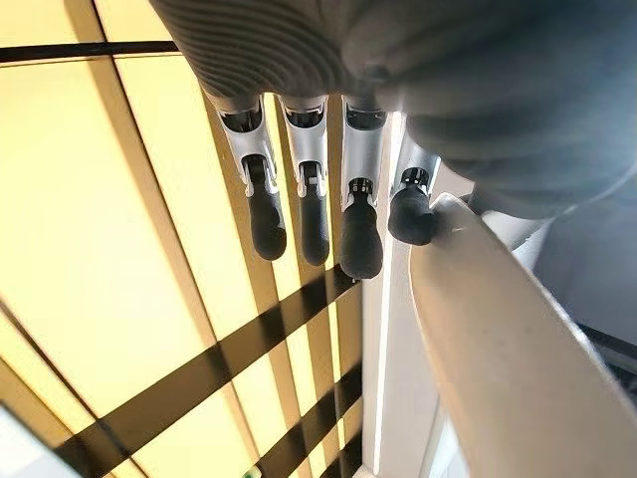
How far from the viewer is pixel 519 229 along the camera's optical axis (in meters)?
0.099

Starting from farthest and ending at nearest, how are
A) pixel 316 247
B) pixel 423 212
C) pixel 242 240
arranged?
pixel 242 240
pixel 316 247
pixel 423 212

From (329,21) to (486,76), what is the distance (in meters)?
0.036

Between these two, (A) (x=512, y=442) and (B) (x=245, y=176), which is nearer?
(A) (x=512, y=442)

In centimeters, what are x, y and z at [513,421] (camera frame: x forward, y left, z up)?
(7.6, -4.6, -4.0)

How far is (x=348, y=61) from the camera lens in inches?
2.77

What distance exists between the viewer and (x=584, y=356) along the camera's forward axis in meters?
0.070

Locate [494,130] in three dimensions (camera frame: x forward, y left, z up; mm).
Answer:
(66, -36, 26)

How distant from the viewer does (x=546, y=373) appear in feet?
0.237

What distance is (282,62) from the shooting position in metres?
0.079

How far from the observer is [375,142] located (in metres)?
0.122

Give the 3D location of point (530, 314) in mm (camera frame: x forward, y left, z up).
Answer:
(78, -52, -14)

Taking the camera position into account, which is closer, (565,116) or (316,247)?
(565,116)

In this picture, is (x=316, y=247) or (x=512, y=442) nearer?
(x=512, y=442)

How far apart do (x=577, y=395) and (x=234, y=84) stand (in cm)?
11.4

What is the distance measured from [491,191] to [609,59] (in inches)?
1.41

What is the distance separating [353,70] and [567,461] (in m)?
0.097

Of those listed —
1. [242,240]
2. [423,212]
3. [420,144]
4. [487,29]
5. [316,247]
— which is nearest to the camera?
[487,29]

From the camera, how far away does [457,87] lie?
0.069 meters

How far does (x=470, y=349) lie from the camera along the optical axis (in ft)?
0.295

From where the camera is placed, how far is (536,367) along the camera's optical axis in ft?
0.243

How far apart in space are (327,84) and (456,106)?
3.4 centimetres
